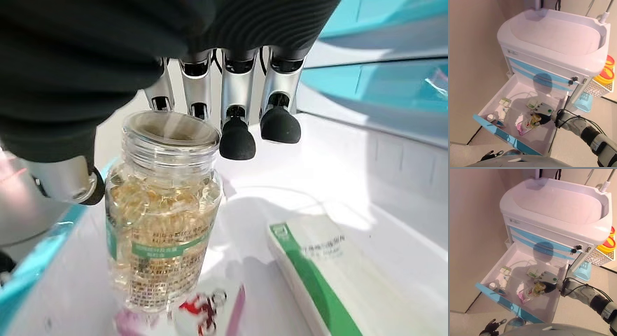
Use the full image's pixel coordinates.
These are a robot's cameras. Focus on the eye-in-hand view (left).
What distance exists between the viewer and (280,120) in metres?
0.10

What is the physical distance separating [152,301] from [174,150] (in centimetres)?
7.1

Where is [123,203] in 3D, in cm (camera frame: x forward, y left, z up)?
(8.3, 3.7, -1.3)

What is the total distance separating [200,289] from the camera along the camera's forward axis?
21.7 centimetres

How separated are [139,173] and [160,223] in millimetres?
21

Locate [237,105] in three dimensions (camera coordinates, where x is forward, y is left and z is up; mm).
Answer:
(111, -9, 33)

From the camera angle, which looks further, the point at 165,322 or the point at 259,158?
the point at 259,158

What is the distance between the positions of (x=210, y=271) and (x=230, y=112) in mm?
217

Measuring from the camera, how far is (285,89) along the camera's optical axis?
100mm

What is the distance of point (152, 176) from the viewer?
8.4 cm

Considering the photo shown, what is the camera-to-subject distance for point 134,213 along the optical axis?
0.08 m

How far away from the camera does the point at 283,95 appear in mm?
103

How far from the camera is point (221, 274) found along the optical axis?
257mm

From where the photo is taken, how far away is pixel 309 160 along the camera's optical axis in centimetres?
46.5

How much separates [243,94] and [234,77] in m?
0.01
